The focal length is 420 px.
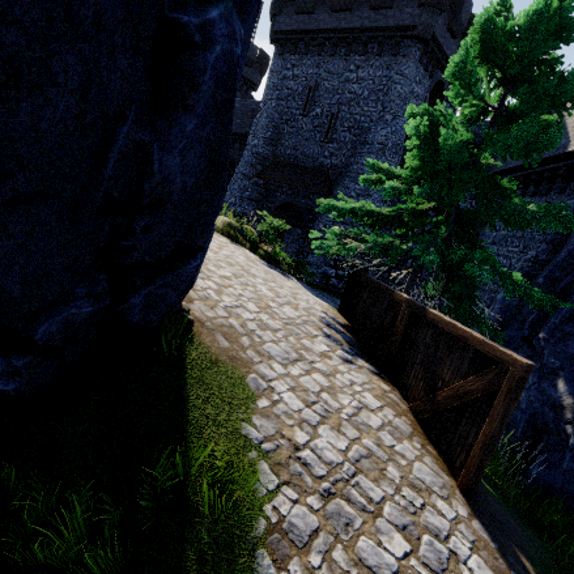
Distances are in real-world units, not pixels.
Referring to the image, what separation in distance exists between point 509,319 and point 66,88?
13.9 metres

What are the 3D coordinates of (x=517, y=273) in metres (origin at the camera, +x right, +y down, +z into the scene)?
(5.39, -0.27, 10.57)

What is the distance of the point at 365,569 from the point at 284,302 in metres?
5.98

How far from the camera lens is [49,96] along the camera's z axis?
238cm

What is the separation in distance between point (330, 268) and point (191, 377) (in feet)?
67.2

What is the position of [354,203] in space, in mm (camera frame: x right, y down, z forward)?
(1791, -2233, 11774)

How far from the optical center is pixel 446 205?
9455 millimetres

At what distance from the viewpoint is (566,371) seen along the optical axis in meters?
9.70

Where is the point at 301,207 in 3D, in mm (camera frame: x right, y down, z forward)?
(820, -5083, 27705)

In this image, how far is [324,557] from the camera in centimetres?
400

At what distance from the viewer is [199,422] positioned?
4782 mm

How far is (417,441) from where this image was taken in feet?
20.8

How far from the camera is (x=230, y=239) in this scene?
13931 millimetres

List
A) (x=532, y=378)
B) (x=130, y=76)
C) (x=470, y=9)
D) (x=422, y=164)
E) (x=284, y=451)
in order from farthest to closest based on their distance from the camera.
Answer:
(x=470, y=9)
(x=532, y=378)
(x=422, y=164)
(x=284, y=451)
(x=130, y=76)

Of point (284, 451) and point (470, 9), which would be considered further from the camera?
point (470, 9)

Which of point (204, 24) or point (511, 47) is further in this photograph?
point (511, 47)

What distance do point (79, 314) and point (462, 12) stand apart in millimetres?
28110

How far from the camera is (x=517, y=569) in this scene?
16.1 ft

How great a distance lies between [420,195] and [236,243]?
641 centimetres

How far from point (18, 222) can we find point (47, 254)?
1.39ft

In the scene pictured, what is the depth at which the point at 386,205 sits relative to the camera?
2533 centimetres

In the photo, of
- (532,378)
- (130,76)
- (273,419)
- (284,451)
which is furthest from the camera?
(532,378)

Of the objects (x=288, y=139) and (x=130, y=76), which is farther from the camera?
(x=288, y=139)
